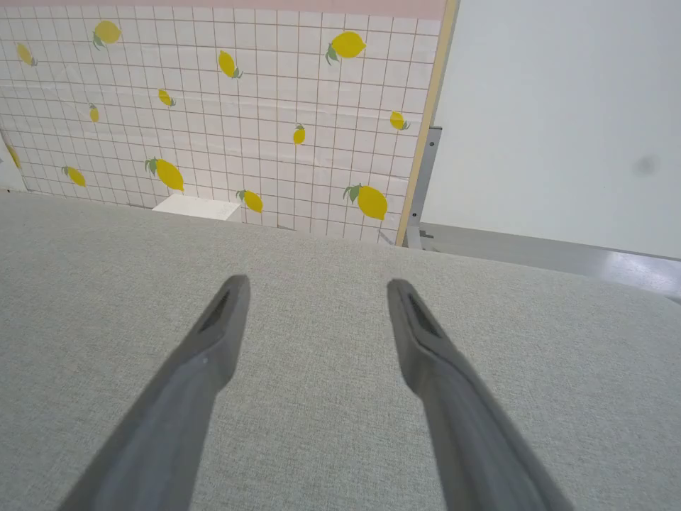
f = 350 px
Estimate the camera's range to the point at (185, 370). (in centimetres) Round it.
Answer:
about 7 centimeters
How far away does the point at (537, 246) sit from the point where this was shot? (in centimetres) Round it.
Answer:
about 112 centimeters
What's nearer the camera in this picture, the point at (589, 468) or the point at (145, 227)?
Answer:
the point at (589, 468)
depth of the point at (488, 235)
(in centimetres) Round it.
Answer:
about 113 centimeters
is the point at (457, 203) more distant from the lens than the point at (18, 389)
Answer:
yes
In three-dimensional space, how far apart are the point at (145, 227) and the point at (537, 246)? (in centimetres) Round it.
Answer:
about 110 centimeters
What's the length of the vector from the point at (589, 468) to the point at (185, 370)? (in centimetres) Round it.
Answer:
about 27 centimeters
